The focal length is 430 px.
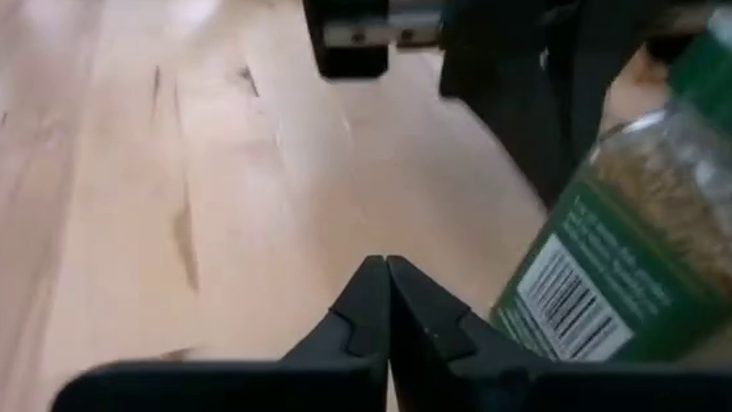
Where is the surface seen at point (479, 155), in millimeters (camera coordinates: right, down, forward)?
(60, -27, 230)

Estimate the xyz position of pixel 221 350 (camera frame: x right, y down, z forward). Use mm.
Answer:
(-44, 44, 127)

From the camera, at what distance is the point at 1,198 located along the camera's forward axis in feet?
0.511

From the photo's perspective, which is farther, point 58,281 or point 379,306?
point 58,281

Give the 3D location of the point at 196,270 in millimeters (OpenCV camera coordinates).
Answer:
(-60, 23, 147)

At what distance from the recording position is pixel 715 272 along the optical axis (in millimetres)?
75

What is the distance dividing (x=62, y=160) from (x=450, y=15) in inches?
6.70

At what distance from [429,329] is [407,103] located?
21.1 centimetres

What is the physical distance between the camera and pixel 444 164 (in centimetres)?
21.9

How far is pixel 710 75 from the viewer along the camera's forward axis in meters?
0.074

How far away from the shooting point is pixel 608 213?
3.50 inches

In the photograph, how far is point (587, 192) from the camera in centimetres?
9.3

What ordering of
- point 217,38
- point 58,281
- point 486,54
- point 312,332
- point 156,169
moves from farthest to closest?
point 217,38 → point 156,169 → point 486,54 → point 58,281 → point 312,332

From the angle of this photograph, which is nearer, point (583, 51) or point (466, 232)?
point (583, 51)

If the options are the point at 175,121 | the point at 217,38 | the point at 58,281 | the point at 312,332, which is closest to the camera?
the point at 312,332

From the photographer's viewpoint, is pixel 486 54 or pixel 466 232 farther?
pixel 466 232

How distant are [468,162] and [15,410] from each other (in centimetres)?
20.1

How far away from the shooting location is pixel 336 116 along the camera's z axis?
0.238 metres

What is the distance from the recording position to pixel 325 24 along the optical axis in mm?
170

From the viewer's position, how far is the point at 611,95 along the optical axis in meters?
0.317

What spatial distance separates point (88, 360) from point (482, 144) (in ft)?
0.668

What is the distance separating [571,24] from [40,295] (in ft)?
0.651

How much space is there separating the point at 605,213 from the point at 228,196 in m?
0.138
